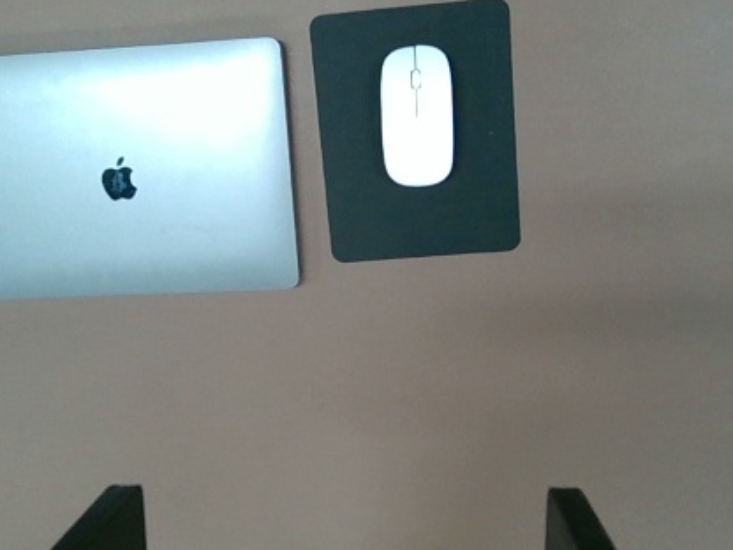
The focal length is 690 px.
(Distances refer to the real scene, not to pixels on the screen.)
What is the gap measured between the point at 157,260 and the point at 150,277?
18 millimetres

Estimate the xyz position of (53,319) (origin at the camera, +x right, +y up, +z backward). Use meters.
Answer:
(-0.287, -0.041, -0.635)

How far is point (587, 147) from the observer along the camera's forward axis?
565 mm

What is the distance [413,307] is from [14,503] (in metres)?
0.441

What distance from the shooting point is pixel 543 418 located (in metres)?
0.621

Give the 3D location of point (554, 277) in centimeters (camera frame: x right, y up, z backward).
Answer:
(16.4, -0.2, -59.2)

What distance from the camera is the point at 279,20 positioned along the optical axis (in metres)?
0.562

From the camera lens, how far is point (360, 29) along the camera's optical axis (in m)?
0.557

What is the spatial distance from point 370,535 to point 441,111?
0.402 metres

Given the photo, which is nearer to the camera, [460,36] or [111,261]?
[460,36]

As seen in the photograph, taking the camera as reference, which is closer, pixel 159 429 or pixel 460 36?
pixel 460 36

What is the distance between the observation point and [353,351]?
0.621 meters

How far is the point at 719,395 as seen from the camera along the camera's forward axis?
60.4 cm

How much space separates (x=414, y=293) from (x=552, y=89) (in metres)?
0.208

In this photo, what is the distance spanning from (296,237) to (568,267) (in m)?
0.237

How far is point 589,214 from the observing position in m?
0.577

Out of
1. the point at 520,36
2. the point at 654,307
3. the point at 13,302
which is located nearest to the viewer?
the point at 520,36

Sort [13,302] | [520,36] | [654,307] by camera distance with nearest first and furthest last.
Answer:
[520,36] < [654,307] < [13,302]

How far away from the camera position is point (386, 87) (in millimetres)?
564

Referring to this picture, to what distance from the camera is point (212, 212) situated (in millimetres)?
596

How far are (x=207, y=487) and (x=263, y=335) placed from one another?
0.165 meters

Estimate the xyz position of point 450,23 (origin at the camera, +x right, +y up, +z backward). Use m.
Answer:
(0.068, 0.205, -0.551)

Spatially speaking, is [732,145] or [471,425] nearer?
[732,145]
